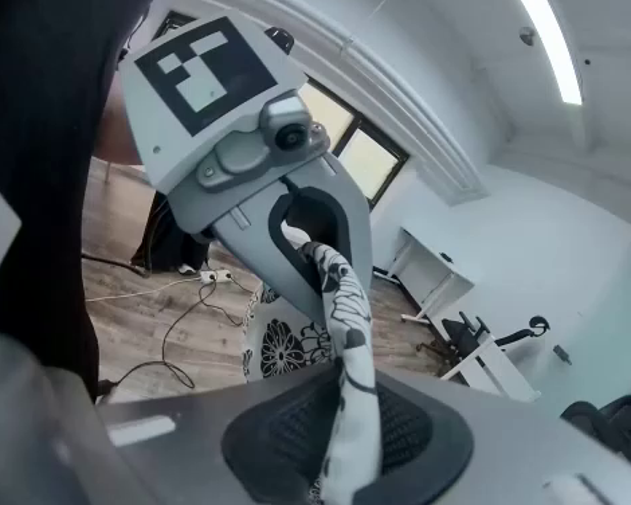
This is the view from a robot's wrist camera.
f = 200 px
### Depth-wise, the spot at [267, 226] or the spot at [304, 348]: which comes first?
The spot at [267, 226]

### Depth-wise, the spot at [392, 226] or the spot at [492, 292]: which comes first?
The spot at [492, 292]

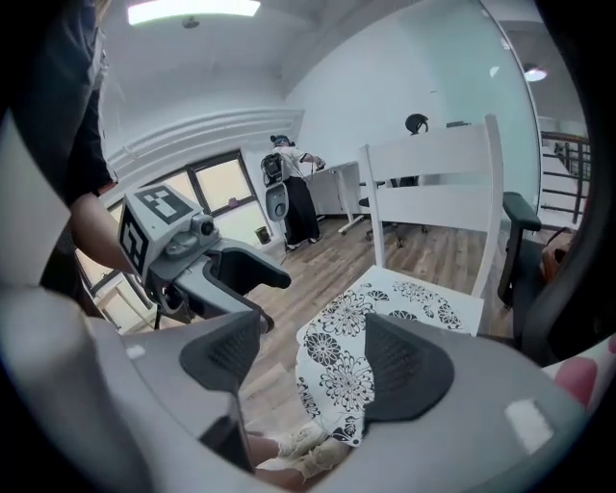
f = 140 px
### Depth-wise, the spot at [320, 224] or the cushion @ [348, 358]: which comes first?
The cushion @ [348, 358]

### Depth-wise, the spot at [306, 355] or the spot at [185, 272]: which comes first?
The spot at [185, 272]

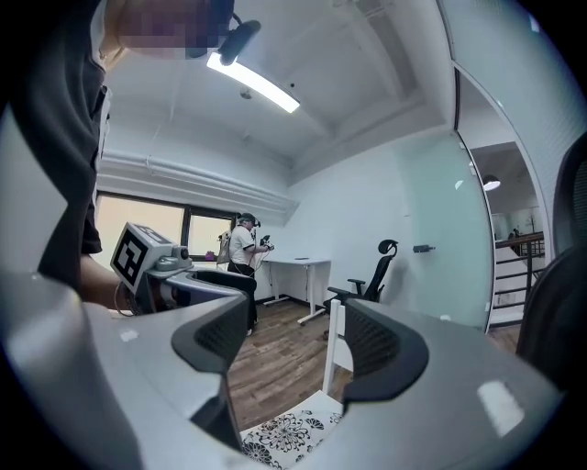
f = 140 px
### Depth-wise, the spot at [292, 244] or the spot at [394, 237]: which comes first?
The spot at [394, 237]

